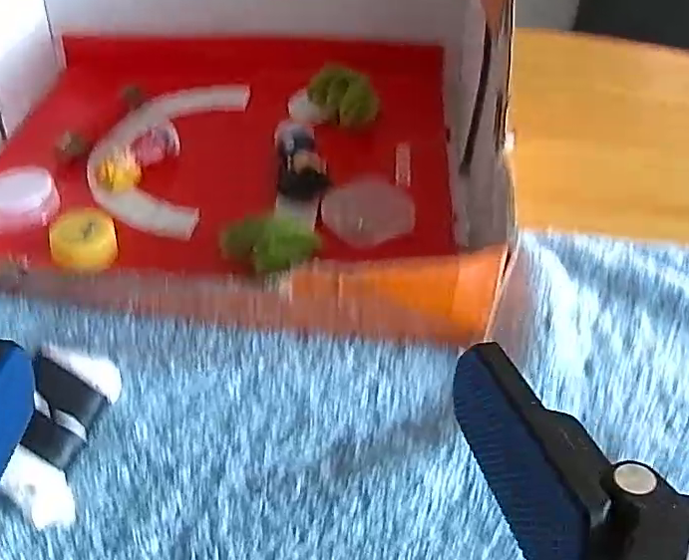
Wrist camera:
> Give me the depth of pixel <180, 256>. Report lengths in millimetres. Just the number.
274
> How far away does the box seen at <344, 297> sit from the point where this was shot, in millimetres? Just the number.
227
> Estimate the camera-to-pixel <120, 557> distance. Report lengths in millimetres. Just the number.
180
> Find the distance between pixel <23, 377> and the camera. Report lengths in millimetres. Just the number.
105
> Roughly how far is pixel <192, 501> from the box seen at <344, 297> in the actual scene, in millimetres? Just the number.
91
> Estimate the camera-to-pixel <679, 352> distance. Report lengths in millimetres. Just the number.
243
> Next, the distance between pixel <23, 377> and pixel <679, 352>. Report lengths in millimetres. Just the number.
251
